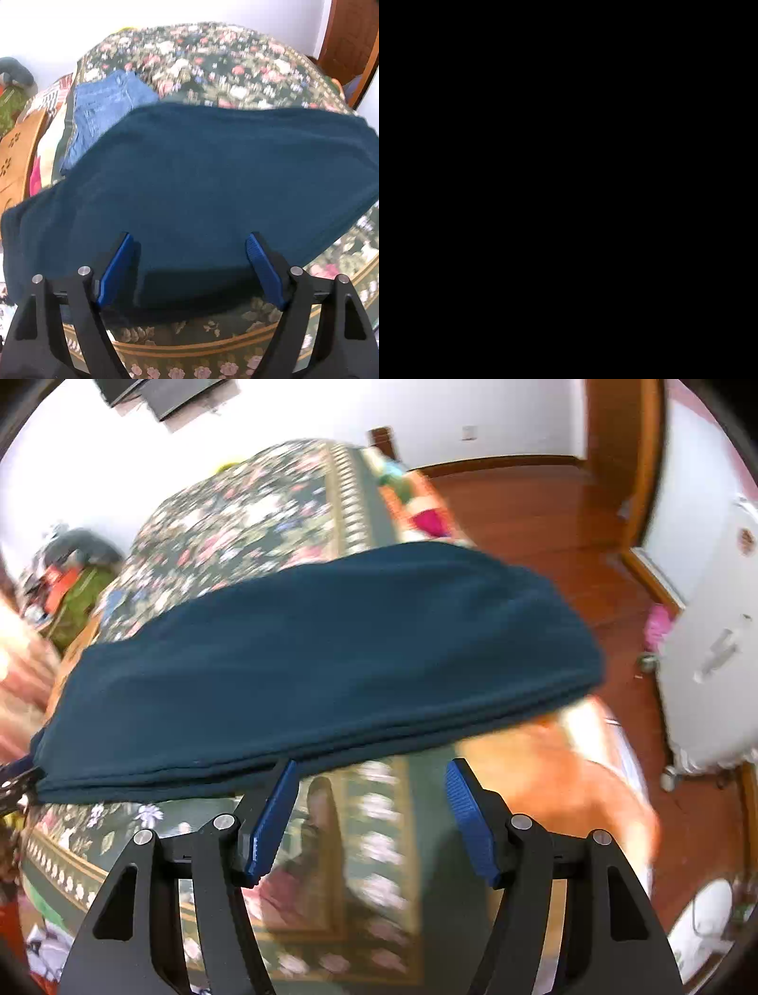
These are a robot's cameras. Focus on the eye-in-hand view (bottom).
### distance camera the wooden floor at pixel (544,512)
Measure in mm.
1010 millimeters.

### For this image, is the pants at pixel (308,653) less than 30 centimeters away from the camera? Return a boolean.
True

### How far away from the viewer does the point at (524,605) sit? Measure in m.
0.172 meters.

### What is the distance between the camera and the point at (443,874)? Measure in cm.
9.5 centimeters.

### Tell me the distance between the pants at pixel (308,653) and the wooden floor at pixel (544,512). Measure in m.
1.469 meters.

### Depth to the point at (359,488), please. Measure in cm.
29.0 centimeters.

